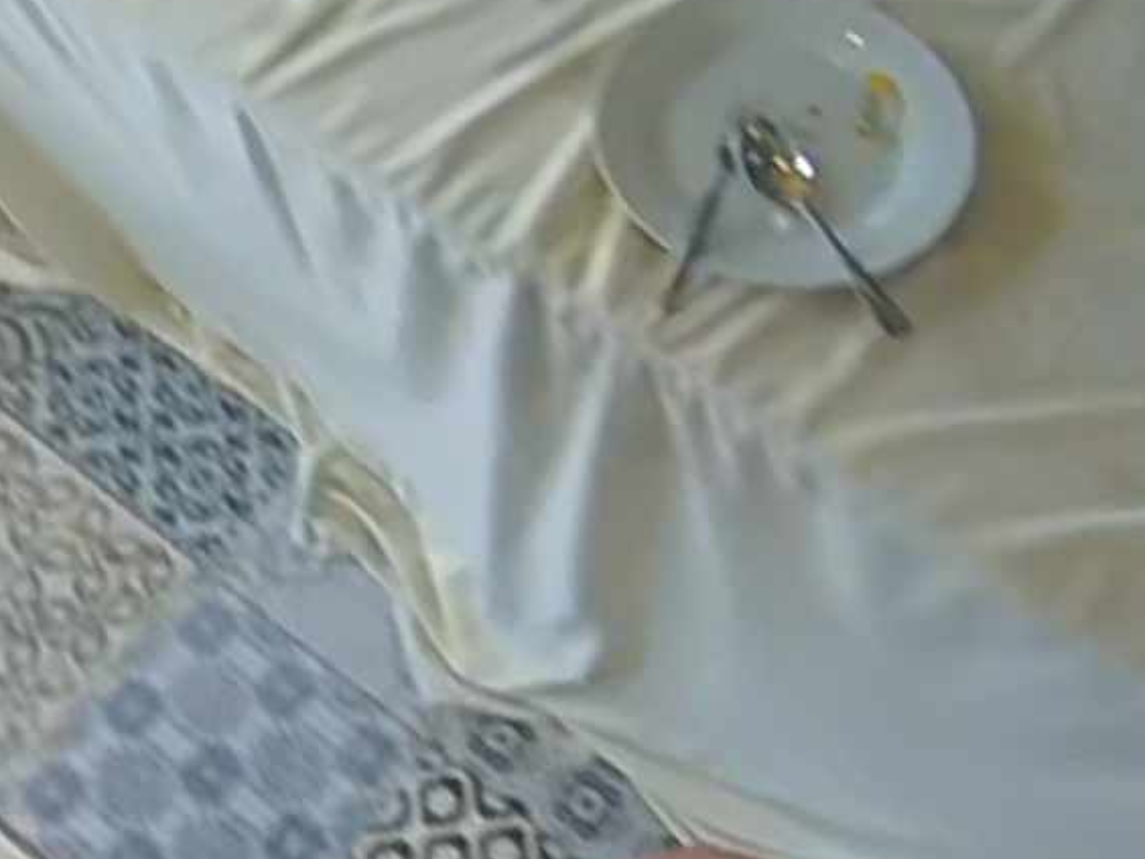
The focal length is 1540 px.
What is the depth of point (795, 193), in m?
0.886
